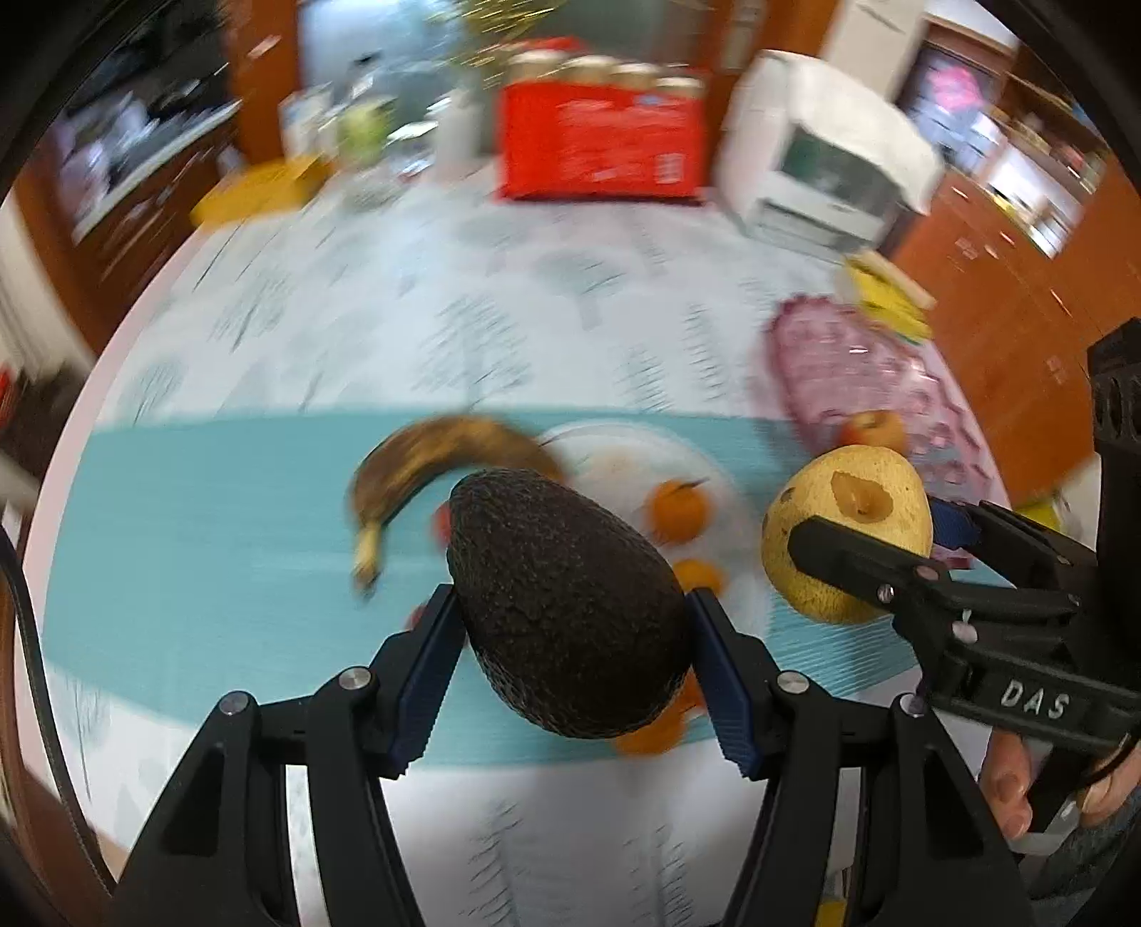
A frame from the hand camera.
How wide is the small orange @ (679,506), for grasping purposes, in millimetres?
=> Around 39 millimetres, I'd say.
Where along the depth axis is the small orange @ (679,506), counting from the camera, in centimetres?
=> 25.3 centimetres from the camera.
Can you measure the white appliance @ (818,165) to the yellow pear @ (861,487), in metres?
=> Just about 0.556 metres.
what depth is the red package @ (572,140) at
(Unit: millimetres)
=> Depth: 395 millimetres.
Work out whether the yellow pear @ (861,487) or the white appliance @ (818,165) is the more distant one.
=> It's the white appliance.
